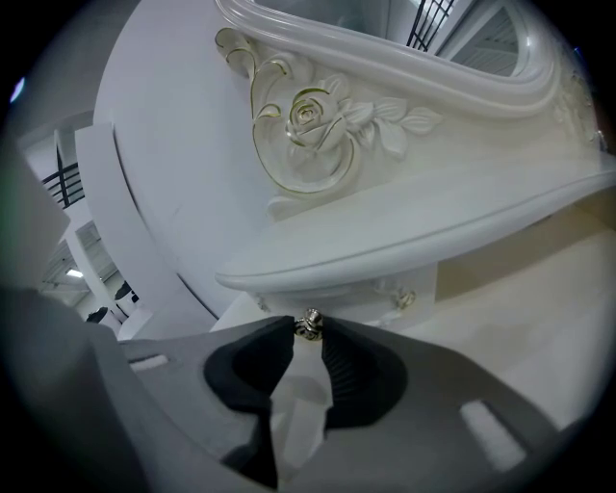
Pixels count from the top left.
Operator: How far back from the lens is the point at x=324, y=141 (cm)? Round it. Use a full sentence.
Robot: The point at x=324, y=141 has a depth from the camera of 13 cm.
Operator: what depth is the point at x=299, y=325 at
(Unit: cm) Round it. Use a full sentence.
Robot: In camera coordinates, the point at x=299, y=325 has a depth of 10 cm.
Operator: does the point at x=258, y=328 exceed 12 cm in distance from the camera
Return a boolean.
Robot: False
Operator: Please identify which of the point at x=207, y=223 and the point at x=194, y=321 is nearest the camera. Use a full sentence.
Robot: Between the point at x=207, y=223 and the point at x=194, y=321, the lens is nearest to the point at x=207, y=223.
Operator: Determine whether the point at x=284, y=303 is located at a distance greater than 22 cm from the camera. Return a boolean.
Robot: False
